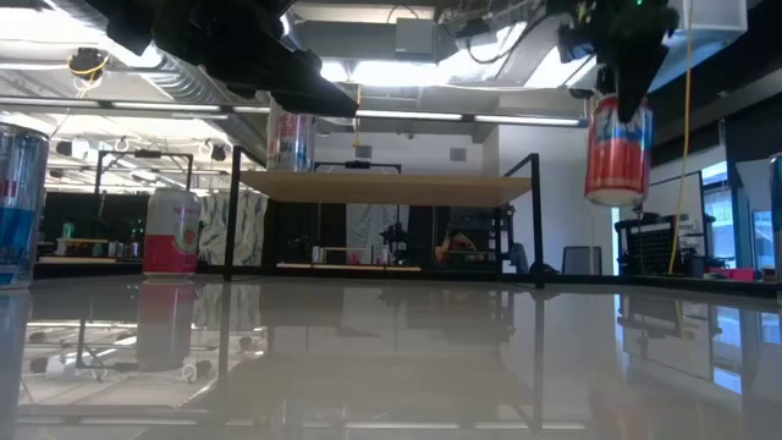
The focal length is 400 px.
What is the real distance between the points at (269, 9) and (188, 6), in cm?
11.0
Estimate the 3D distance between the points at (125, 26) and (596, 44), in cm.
50.3
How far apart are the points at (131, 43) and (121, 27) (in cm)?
1.6
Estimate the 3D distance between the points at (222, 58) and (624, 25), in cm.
37.4
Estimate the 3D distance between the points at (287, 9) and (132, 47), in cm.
14.4
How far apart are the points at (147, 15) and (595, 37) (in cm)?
46.2
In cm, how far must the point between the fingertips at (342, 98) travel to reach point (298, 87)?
4.3
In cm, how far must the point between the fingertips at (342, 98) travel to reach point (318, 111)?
5.1
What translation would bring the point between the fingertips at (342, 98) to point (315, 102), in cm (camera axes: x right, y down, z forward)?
-2.9, -0.9, 4.1
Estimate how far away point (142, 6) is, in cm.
32.4
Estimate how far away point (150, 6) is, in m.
0.321
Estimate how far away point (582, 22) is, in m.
0.455
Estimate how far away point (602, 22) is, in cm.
46.0
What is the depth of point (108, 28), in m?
0.336
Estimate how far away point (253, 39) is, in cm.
28.2
